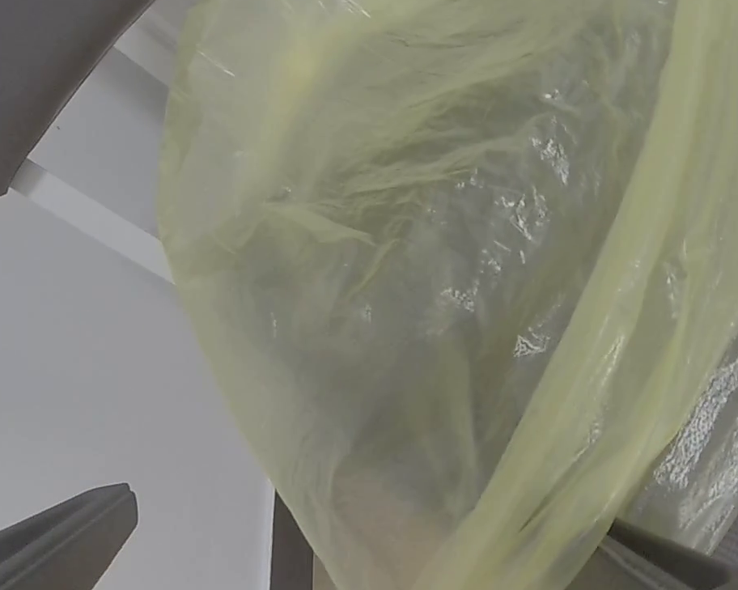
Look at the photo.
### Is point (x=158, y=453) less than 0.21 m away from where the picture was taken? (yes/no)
no

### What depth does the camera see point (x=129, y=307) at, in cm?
56.2 cm

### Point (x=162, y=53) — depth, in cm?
44.8 cm

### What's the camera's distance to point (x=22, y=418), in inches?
15.1 in

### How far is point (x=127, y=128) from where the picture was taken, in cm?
59.8 cm

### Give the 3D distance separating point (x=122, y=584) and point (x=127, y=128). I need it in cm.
67.5 cm

